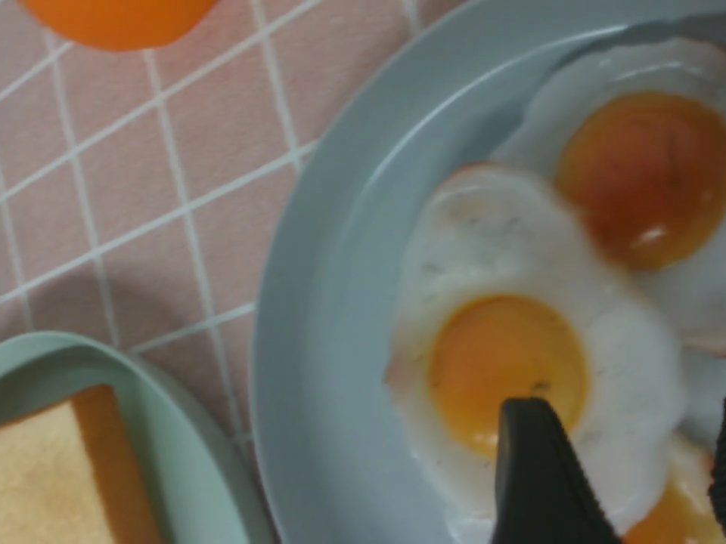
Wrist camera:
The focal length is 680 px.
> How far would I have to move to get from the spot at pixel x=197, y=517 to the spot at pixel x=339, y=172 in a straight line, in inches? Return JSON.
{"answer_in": 5.2}
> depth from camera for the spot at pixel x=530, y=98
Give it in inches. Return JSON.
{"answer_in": 6.6}
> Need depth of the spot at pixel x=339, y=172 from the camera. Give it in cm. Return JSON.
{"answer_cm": 19.2}
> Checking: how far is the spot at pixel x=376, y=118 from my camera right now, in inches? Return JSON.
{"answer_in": 7.4}
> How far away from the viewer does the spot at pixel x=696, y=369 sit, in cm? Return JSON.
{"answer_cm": 15.5}
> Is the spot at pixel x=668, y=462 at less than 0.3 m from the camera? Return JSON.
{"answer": true}
